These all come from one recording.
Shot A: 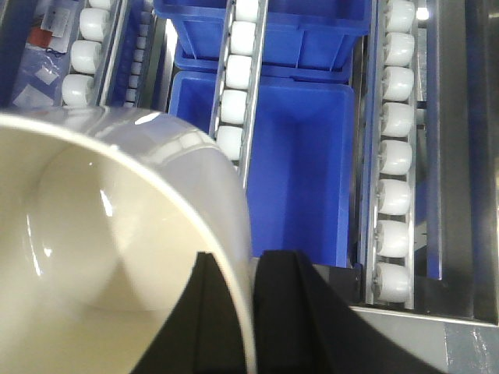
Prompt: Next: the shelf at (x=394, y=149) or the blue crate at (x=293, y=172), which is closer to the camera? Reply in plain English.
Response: Going with the shelf.

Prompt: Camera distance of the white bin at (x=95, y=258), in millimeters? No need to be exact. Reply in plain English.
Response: That's 168 millimetres.

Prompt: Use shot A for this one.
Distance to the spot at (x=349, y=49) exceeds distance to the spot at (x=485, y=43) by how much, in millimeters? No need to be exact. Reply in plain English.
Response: Something like 339 millimetres.

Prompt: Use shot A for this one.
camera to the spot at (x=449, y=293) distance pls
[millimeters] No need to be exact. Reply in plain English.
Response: 322 millimetres.

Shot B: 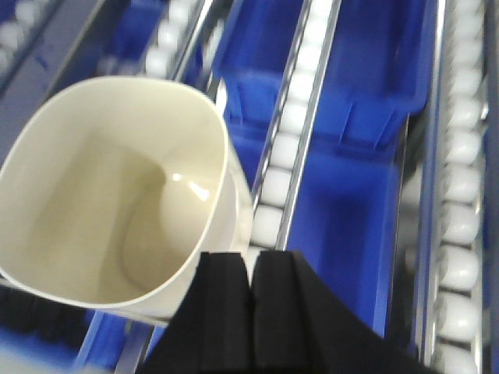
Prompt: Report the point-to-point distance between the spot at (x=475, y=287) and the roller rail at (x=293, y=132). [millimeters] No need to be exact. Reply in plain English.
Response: roughly 182 millimetres

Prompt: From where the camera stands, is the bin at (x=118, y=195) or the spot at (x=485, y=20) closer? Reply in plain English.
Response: It looks like the bin at (x=118, y=195) is nearer.

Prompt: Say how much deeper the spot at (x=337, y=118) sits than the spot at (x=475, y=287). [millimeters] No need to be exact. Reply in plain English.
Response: Approximately 430 millimetres.

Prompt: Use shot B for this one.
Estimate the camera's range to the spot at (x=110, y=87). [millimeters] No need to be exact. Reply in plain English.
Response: About 244 millimetres.

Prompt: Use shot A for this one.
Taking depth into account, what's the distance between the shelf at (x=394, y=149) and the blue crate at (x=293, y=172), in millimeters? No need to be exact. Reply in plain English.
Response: Just about 526 millimetres.

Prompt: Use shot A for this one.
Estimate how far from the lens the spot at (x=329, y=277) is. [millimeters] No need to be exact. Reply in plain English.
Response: 352 millimetres, roughly.

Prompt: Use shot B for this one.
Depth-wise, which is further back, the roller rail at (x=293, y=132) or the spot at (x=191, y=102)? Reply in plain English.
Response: The roller rail at (x=293, y=132) is the farther one.

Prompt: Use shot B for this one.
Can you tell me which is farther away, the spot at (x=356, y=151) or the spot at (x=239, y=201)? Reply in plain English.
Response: The spot at (x=356, y=151), I'd say.

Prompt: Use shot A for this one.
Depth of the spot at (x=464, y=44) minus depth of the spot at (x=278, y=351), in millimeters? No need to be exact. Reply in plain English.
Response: 290 millimetres, approximately.

